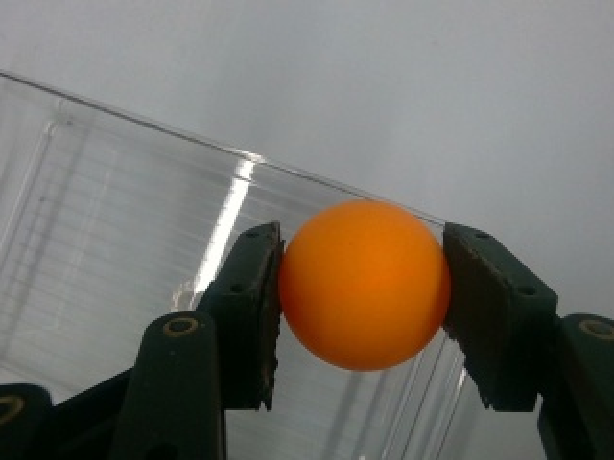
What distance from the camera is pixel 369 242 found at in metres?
0.078

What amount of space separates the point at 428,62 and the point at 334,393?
190 millimetres

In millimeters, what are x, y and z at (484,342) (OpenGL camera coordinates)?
(30, -19, -69)

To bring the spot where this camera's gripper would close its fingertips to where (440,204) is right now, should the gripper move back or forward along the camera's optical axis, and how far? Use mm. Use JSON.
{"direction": "forward", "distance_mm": 111}

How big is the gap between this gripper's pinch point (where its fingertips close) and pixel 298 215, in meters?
0.124

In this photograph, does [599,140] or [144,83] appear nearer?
[599,140]

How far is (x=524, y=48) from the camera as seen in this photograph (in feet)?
0.722

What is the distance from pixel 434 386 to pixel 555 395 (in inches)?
6.85

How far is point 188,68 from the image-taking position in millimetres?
251

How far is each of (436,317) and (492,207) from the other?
0.525ft

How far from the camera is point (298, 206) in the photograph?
23.5cm

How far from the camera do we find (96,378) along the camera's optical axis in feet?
0.820

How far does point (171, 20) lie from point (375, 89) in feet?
0.430

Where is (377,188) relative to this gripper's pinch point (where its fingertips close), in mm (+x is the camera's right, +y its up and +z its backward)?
(24, 30, -117)

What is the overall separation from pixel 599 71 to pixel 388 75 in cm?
11.2

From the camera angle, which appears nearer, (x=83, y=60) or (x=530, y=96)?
(x=530, y=96)

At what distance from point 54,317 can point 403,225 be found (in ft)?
0.821

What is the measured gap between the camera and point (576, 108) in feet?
0.704

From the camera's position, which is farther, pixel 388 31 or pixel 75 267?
pixel 75 267

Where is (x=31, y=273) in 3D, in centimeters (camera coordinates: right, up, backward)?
(-16.8, -2.6, -26.1)

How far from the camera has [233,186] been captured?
241 millimetres

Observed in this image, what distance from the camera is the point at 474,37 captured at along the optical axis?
0.737ft

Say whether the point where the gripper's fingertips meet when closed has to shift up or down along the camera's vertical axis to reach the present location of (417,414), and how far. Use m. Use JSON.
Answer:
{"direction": "down", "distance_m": 0.092}

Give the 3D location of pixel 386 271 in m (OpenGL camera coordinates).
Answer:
(0.015, -0.008, -0.076)

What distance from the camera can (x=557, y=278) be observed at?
0.698ft
